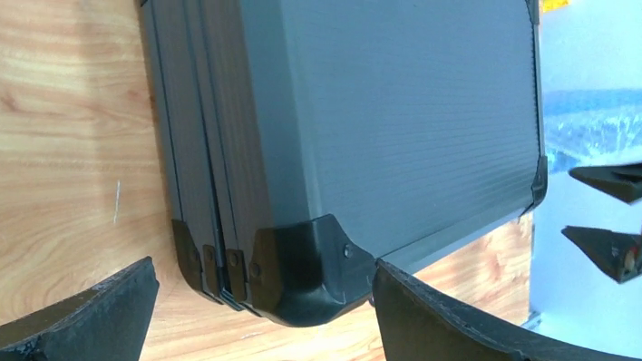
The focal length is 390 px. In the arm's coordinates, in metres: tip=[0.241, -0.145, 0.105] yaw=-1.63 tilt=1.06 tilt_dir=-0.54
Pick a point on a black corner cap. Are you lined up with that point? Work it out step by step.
Black corner cap: pixel (312, 271)
Where the gripper would land, going straight down: (155, 249)
Offset right in the picture: about 0.019 m
Offset up in the picture: about -0.003 m
Picture right, in the arm's axes = (cos(yaw), sin(yaw)) = (cos(-1.63), sin(-1.63)) = (-0.059, -0.998)
Picture up, in the arm's axes = (-sin(yaw), cos(yaw)) = (0.998, -0.059)
Move = offset right * picture right + offset up * picture up = 0.019 * (-0.059, -0.998) + (-0.003) * (0.998, -0.059) = (-0.004, -0.019) m
Target = tip + move = (0.241, -0.145) + (-0.004, -0.019) = (0.237, -0.164) m
Distance to move = sqrt((-0.004)^2 + (-0.019)^2) = 0.019 m
Lined up (within 0.02 m)? 0.019 < 0.02, so yes
